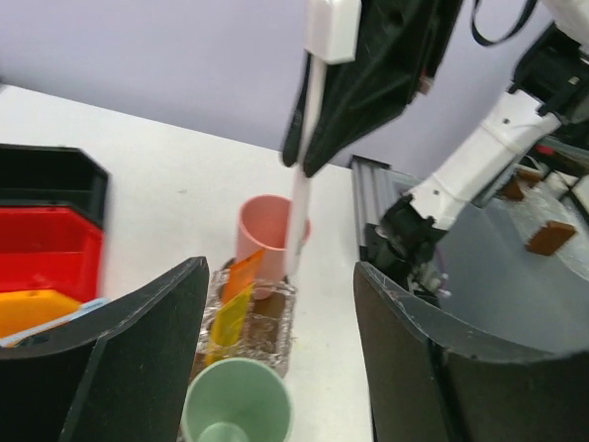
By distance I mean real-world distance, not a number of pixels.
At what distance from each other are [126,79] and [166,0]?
18.2 centimetres

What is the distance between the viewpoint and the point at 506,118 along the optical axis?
0.464 metres

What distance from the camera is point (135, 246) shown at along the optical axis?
1.859 feet

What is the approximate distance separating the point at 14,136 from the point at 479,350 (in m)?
0.791

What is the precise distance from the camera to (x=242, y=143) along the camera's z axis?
806 mm

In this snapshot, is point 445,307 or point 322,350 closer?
point 322,350

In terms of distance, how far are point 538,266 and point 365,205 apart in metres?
0.376

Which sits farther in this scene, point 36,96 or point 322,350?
point 36,96

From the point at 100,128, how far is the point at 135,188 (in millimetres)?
175

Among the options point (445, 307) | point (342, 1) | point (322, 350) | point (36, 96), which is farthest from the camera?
point (36, 96)

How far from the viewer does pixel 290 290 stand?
453mm

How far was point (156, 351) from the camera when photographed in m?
0.098

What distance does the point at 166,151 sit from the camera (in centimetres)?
72.7

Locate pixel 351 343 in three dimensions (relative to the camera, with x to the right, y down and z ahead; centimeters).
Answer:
(8.2, 17.4, 55.2)

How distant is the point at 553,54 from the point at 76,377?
534 millimetres

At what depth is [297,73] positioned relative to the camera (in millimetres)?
739

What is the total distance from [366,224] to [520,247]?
14.26 inches

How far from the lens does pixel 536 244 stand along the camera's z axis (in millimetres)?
799

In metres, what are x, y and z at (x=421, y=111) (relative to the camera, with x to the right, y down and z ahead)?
(0.257, -0.221, 0.789)

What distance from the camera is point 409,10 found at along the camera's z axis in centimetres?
16.9

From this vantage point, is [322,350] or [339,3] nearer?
[339,3]

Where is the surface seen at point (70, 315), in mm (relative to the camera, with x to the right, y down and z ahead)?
(-246, 104, 422)

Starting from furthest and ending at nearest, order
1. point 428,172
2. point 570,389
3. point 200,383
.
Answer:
1. point 428,172
2. point 200,383
3. point 570,389
